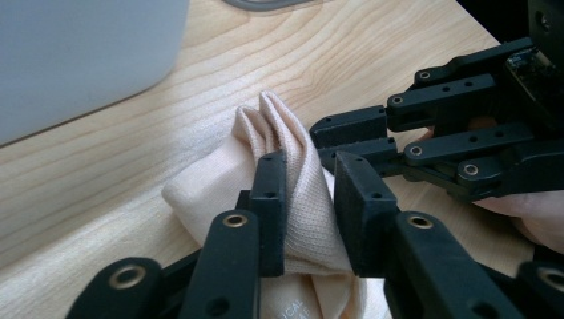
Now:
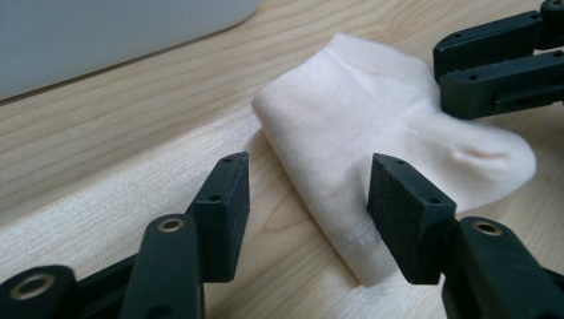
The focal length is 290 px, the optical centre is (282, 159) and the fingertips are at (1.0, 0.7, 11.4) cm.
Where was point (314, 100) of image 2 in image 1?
[225, 185]
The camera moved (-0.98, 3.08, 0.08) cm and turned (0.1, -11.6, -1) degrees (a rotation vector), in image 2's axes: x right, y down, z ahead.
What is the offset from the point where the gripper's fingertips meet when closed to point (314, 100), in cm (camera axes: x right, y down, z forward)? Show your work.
Same point in image 1: (225, 185)
Lens distortion: small
Without the rotation = (225, 185) rotated by (-0.1, 11.6, 1) degrees = (284, 185)
Parallax in y = 185 - 100 = 85 px
Pixels from centre = 185 - 159 = 26 px
Depth = (focal length * move down - pixels from centre * move ahead) / parallax = (290 * 3.08 - 26 * 0.08) / 85 = (893.2 - 2.08) / 85 = 891.12 / 85 = 10.5 cm
Right of the camera = (x - centre x) * depth / focal length = (314 - 282) * 10.5 / 290 = 1.2 cm
Down from the camera = (y - centre y) * depth / focal length = (100 - 159) * 10.5 / 290 = -2.1 cm
From the fingertips = (right, down, depth) - fingertips = (1.2, -2.1, 10.5) - (1.0, 0.7, 11.4) = (0.2, -2.8, -0.9) cm
Is that point where the fingertips would close? no
